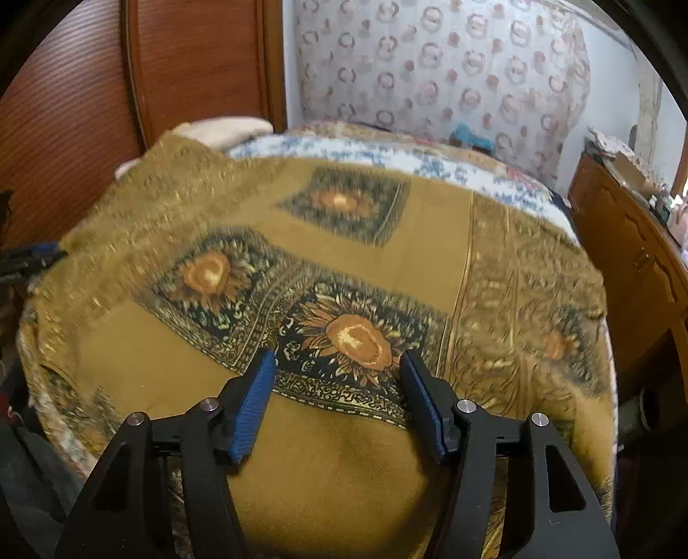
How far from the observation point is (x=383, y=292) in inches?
6.36

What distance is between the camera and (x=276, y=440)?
0.296 feet

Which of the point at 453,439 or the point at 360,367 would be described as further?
the point at 360,367

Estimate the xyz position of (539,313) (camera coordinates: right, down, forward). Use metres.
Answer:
(0.138, 0.019, 0.141)

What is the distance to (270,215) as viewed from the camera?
21.3 cm

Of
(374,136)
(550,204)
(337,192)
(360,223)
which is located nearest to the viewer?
(360,223)

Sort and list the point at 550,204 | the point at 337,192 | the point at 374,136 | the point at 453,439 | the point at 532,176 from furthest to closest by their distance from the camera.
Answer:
the point at 532,176, the point at 374,136, the point at 550,204, the point at 337,192, the point at 453,439

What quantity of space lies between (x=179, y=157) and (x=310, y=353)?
13.74 inches

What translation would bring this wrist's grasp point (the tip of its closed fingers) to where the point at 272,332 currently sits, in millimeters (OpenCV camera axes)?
(-34, -12, 2)

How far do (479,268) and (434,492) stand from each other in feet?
0.51

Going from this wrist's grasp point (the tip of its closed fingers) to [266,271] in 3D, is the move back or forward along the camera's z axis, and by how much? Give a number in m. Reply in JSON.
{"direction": "forward", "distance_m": 0.030}

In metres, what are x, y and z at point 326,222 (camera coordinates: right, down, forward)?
(-0.009, -0.050, 0.210)

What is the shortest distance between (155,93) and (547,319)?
1136mm

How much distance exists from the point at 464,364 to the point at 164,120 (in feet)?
3.60

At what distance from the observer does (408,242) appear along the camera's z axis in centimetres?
19.5

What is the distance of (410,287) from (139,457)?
0.16 m

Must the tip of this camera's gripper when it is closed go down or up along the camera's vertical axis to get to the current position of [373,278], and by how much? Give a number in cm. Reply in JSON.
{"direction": "up", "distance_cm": 4.1}

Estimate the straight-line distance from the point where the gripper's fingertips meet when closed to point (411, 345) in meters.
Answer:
0.04

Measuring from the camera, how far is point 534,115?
117.7 centimetres

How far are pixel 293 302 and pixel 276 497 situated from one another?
100mm

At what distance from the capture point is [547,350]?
0.396ft

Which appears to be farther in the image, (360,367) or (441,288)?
(441,288)

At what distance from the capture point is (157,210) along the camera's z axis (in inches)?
9.61

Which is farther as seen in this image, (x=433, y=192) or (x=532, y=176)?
(x=532, y=176)

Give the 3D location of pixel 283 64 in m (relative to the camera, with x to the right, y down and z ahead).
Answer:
(-0.445, -1.819, 1.595)

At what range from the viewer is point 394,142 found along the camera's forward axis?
1.16 meters

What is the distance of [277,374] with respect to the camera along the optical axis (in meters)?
0.12
